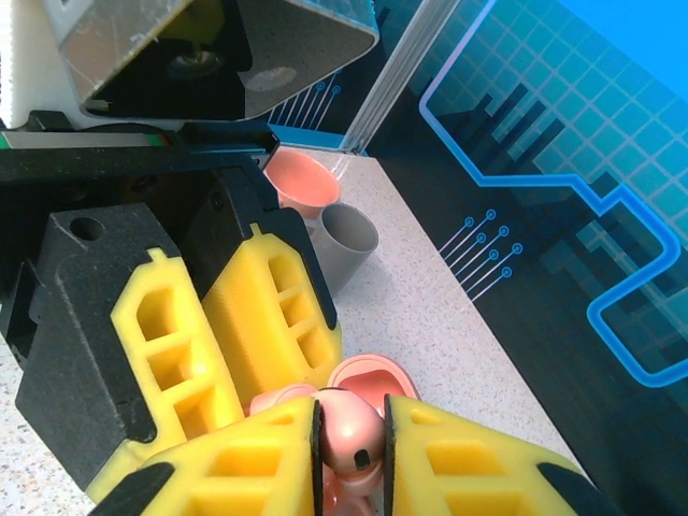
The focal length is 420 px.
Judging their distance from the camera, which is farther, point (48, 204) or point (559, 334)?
point (559, 334)

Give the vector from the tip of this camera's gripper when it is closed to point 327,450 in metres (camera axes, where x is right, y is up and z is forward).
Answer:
(-0.005, -0.003, -0.010)

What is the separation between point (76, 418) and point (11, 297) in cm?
4.1

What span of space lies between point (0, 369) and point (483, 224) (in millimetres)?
661

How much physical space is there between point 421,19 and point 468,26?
8.5 centimetres

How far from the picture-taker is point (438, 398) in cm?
55.9

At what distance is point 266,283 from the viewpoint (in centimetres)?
11.3

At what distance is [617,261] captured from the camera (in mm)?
567

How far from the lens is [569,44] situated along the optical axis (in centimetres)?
60.0

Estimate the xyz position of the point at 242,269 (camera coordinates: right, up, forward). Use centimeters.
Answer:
(-2.8, -0.2, 11.3)

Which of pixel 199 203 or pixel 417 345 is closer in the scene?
pixel 199 203

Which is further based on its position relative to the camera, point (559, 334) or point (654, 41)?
point (559, 334)

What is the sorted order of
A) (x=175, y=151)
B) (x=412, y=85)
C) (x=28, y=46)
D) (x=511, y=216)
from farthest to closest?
1. (x=412, y=85)
2. (x=511, y=216)
3. (x=175, y=151)
4. (x=28, y=46)

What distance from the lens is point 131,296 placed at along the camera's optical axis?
8.3 centimetres

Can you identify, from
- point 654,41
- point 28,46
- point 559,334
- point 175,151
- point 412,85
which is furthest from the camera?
point 412,85

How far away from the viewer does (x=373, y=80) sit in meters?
0.84

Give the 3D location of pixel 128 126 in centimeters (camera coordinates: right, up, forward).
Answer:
(-5.3, 3.3, 10.3)

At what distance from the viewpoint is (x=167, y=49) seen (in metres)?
0.07

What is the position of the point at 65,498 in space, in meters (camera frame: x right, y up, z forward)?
(-0.212, -0.178, 0.315)

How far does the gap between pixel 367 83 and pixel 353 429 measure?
85.1 cm

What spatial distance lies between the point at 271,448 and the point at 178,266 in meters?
0.05

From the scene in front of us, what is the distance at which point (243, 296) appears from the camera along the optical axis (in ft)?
0.38

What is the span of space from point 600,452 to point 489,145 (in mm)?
494

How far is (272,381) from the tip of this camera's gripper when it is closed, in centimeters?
3.3

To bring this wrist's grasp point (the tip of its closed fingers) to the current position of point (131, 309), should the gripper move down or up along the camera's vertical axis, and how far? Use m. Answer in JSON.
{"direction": "up", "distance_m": 0.025}

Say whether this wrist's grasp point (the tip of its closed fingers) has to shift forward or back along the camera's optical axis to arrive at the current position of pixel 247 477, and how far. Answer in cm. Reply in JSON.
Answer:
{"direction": "back", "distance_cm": 3.4}

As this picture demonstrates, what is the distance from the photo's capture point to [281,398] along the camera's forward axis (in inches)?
3.93
